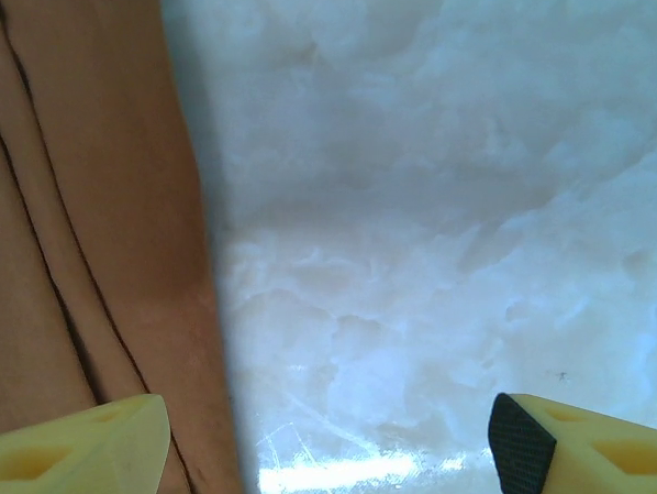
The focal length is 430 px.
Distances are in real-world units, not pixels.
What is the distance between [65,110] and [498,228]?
185mm

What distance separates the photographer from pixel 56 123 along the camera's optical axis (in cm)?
17.3

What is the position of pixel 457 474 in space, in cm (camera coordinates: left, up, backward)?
(-5.6, -9.9, -18.5)

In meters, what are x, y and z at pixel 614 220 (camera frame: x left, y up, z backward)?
(-0.123, 0.011, -0.183)

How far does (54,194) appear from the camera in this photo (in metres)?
0.178

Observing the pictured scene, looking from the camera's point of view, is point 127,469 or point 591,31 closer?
point 127,469

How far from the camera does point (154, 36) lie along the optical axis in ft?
0.562

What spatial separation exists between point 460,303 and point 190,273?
11.5cm

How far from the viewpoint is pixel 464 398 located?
7.27 inches

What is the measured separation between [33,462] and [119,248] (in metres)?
0.123

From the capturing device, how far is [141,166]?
0.178 meters

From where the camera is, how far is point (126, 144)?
0.176 metres

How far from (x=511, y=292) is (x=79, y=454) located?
0.548 ft

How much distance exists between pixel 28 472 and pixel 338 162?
14.7 cm

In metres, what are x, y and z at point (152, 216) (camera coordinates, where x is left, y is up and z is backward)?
(0.074, 0.013, -0.182)

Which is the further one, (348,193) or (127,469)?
(348,193)

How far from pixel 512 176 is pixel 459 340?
2.90 inches

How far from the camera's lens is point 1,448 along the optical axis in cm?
6.9

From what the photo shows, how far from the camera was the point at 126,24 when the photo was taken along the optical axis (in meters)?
0.171

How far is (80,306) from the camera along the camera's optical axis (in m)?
0.182
